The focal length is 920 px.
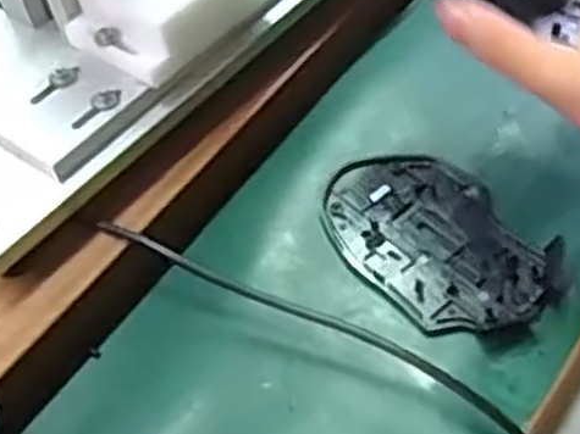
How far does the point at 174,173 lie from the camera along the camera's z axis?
0.43 m

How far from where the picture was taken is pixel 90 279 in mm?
403

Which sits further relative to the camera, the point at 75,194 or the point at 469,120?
the point at 469,120

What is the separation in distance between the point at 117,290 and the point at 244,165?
0.09 metres

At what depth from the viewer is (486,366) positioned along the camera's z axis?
0.38m

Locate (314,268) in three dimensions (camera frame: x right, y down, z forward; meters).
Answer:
(0.011, 0.024, 0.419)

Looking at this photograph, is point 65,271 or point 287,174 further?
point 287,174

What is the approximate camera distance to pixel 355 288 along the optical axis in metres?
0.41

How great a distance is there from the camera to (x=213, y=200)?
0.44m

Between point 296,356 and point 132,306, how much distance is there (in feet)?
0.27

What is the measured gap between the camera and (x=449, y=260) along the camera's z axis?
41.2 cm

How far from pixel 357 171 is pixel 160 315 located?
4.70 inches

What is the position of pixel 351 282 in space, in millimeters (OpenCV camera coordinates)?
(27, 29, 412)

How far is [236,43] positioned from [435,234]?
0.14 metres

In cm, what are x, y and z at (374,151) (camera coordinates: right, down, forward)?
(4.3, -3.3, 46.6)

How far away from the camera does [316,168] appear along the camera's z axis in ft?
1.51

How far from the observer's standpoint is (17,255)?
39.3cm

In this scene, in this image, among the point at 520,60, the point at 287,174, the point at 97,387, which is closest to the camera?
the point at 520,60

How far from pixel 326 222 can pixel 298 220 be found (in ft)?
0.05

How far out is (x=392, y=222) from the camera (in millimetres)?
430

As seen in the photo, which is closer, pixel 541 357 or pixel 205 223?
pixel 541 357

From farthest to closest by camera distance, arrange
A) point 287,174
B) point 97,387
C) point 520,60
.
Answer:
point 287,174
point 97,387
point 520,60

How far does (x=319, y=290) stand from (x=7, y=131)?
0.16 m
